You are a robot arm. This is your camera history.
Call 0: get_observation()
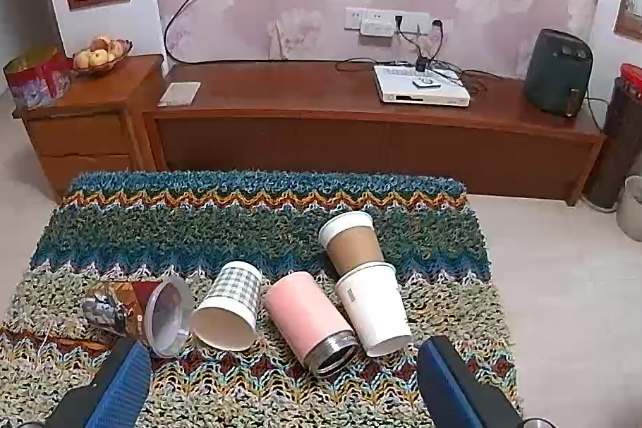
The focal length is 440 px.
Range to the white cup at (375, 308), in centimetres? roughly 44cm
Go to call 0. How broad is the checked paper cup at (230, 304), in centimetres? roughly 6cm
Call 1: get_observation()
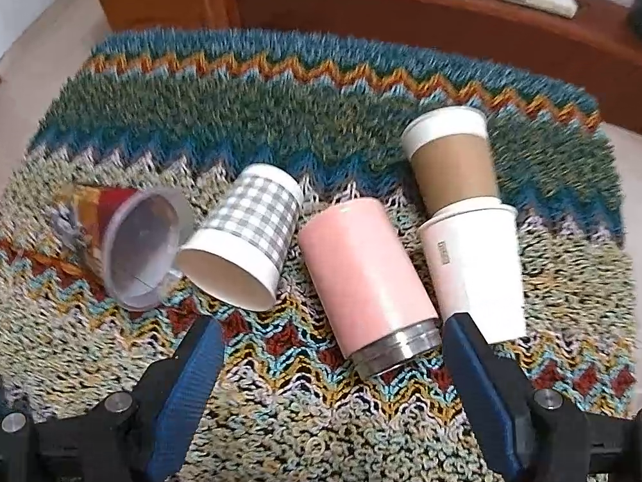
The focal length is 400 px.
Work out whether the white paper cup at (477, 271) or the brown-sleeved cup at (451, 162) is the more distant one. the brown-sleeved cup
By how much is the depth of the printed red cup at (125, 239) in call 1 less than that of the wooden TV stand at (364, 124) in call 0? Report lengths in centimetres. 116cm
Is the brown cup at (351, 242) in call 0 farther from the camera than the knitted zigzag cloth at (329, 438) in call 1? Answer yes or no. yes
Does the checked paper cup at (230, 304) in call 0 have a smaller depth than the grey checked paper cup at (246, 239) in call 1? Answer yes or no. no
